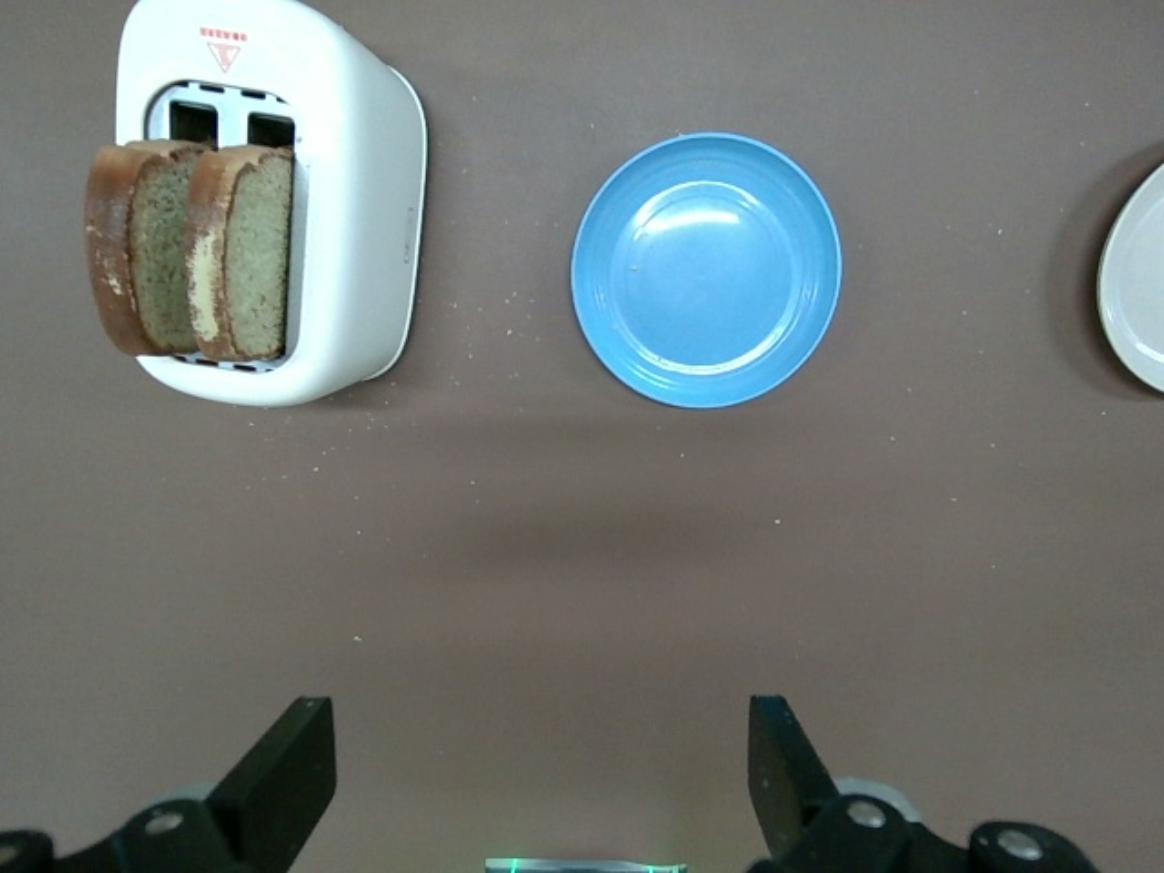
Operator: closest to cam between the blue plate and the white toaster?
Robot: The white toaster is nearer.
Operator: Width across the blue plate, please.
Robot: The blue plate: about 198 millimeters.
